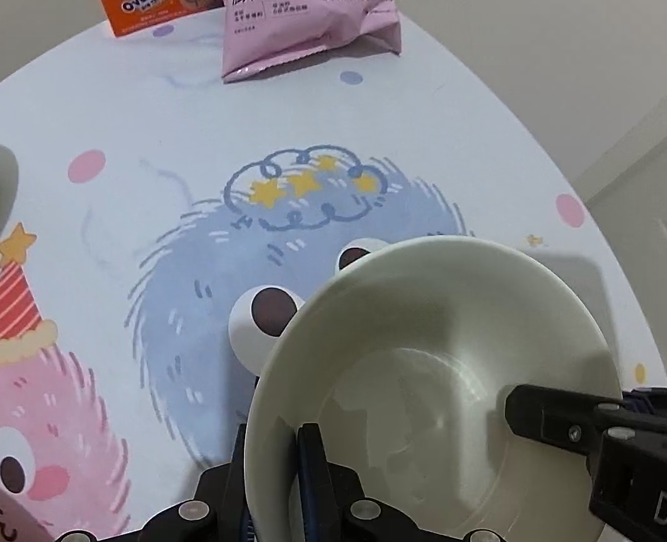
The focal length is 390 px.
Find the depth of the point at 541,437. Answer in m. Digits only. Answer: 0.110
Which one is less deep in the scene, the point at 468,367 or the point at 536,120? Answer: point at 468,367
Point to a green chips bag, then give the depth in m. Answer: green chips bag not visible
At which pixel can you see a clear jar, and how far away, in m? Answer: no clear jar visible
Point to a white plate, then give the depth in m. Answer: 430,399, 0.140 metres
